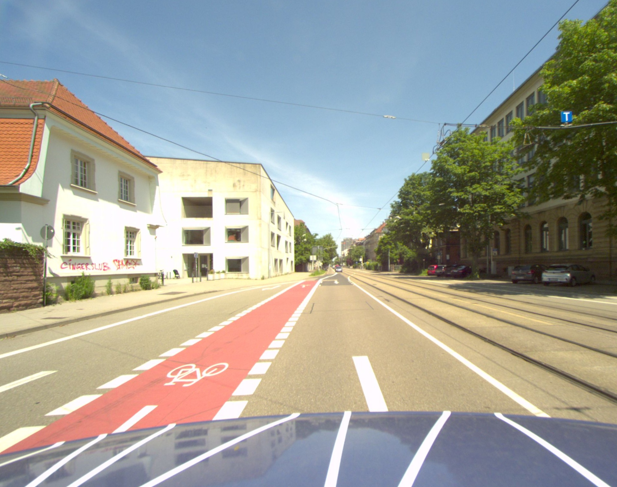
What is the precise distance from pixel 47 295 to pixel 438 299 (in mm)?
16411

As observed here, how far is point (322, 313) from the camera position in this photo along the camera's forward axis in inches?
395

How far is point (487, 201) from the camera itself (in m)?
26.5

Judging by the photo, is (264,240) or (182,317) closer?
(182,317)

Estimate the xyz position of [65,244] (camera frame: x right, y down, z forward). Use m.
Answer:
(-10.85, 0.13, 15.07)

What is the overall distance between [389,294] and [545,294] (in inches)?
321

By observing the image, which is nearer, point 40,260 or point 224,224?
point 40,260

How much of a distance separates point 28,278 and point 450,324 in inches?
579

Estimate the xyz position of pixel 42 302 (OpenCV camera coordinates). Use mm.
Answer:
(-10122, 2377, 12761)

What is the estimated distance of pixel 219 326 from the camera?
881cm

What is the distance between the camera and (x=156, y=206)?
21.3m

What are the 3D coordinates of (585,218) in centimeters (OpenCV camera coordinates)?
(2243, -212, 2102)

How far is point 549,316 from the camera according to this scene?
7892 mm

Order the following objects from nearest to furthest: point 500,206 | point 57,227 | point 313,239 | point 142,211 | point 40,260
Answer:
point 40,260 → point 57,227 → point 142,211 → point 500,206 → point 313,239

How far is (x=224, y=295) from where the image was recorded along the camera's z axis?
18.1m

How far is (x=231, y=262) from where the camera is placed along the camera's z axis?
4119cm

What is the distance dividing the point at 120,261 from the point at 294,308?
12.0 m

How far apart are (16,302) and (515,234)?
3667 centimetres

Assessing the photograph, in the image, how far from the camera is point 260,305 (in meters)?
12.9

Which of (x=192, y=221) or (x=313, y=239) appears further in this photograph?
(x=313, y=239)

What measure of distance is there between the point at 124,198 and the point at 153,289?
5.84 metres

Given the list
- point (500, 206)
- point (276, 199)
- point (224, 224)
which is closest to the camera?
point (500, 206)

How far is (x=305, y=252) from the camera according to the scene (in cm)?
6943
